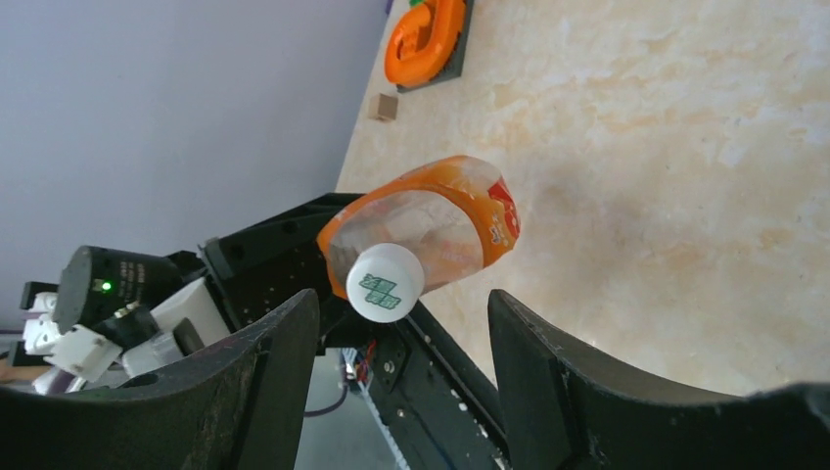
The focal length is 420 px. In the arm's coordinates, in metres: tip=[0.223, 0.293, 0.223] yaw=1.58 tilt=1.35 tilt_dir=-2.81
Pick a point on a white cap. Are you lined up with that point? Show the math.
White cap: pixel (385, 281)
Spot straight below the gripper: (676, 329)
Error right in the image ≈ -0.020 m
Error up in the image ≈ 0.009 m
Image right, in the arm's axes = (cos(yaw), sin(yaw)) = (cos(1.58), sin(1.58)) = (-0.009, 1.000)
Image up, in the arm's axes = (-sin(yaw), cos(yaw)) = (-1.000, -0.009)
Move = error right * image right + error up * image up = -0.020 * (-0.009, 1.000) + 0.009 * (-1.000, -0.009) = (-0.009, -0.020) m
Goal = tip + move = (0.223, 0.293) + (-0.009, -0.020) = (0.214, 0.273) m
Length of the move = sqrt((-0.009)^2 + (-0.020)^2) = 0.022 m
Lined up (within 0.02 m)? 0.022 >= 0.02, so no
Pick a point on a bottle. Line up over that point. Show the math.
Bottle: pixel (428, 229)
Spot straight below the gripper: (676, 329)
Error right in the image ≈ -0.029 m
Error up in the image ≈ 0.039 m
Image right, in the arm's axes = (cos(yaw), sin(yaw)) = (cos(1.58), sin(1.58)) = (-0.009, 1.000)
Image up, in the arm's axes = (-sin(yaw), cos(yaw)) = (-1.000, -0.009)
Move = error right * image right + error up * image up = -0.029 * (-0.009, 1.000) + 0.039 * (-1.000, -0.009) = (-0.039, -0.029) m
Goal = tip + move = (0.223, 0.293) + (-0.039, -0.029) = (0.184, 0.264) m
Length of the move = sqrt((-0.039)^2 + (-0.029)^2) = 0.049 m
Lined up before moving (within 0.02 m)? 0.049 >= 0.02, so no
